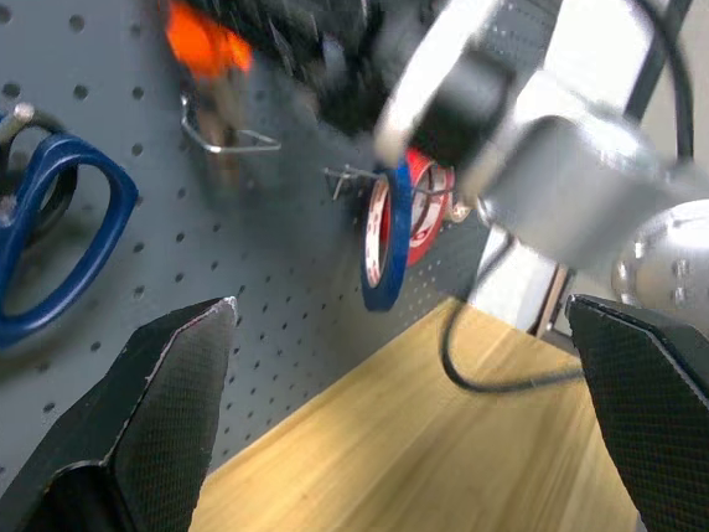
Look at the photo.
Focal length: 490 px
<question>Tell me if the spot at (408,490) is beyond 60 centimeters from the camera. Yes or no?</question>
<answer>No</answer>
<question>Which is the more faraway one, the spot at (547,492) or the spot at (158,195)? Use a full sentence.</question>
<answer>Out of the spot at (547,492) and the spot at (158,195), the one further from the camera is the spot at (547,492).</answer>
<question>between the spot at (477,525) and the spot at (552,356) which is further from camera
Use a full sentence.</question>
<answer>In terms of distance to the camera, between the spot at (477,525) and the spot at (552,356) the larger belongs to the spot at (552,356).</answer>
